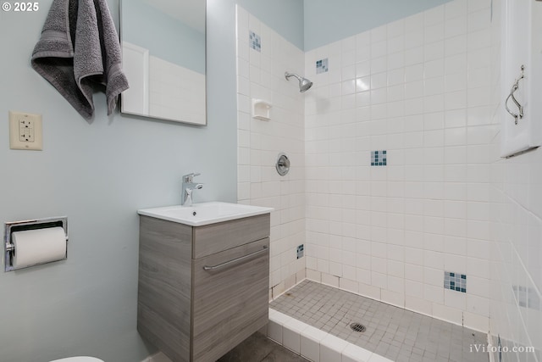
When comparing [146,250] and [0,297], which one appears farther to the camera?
[146,250]

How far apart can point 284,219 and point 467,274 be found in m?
1.31

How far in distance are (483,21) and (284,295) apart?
93.1 inches

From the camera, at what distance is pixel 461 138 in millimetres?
1659

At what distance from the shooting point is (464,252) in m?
1.66

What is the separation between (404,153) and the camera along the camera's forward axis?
1.87m

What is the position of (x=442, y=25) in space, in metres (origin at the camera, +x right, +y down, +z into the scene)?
(1.19, -1.08, 1.72)

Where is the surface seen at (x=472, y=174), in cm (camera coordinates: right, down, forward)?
(131, -4, 162)

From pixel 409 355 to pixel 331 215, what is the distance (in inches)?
43.4

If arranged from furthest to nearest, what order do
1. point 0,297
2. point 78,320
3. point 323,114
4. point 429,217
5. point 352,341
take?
point 323,114 → point 429,217 → point 352,341 → point 78,320 → point 0,297

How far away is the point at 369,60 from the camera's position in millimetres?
2021

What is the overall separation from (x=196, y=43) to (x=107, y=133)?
751 millimetres

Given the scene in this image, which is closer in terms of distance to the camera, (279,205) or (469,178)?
(469,178)

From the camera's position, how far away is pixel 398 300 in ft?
6.24

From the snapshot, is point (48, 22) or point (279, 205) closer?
point (48, 22)

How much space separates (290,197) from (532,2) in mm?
1844

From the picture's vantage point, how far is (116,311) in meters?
1.18

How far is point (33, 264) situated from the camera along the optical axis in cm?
92

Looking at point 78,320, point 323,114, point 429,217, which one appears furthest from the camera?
point 323,114

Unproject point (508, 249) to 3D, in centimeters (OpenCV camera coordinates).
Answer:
(75, 22, 79)

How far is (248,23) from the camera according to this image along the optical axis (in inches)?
71.5

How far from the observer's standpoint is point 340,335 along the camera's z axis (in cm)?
153

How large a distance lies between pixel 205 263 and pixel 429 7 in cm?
223
